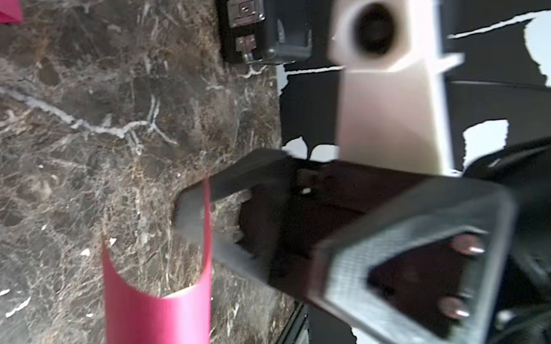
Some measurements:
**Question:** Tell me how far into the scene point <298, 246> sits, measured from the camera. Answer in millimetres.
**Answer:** It's roughly 193 mm from the lens.

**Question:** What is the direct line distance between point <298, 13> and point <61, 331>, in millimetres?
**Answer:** Looks like 484 mm.

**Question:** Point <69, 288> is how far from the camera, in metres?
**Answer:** 0.226 m, roughly.

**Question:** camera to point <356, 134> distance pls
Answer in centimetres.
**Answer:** I'd estimate 18.0 cm.

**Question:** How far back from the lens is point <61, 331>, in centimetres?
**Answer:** Around 21.8 cm.

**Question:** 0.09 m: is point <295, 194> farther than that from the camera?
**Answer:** yes

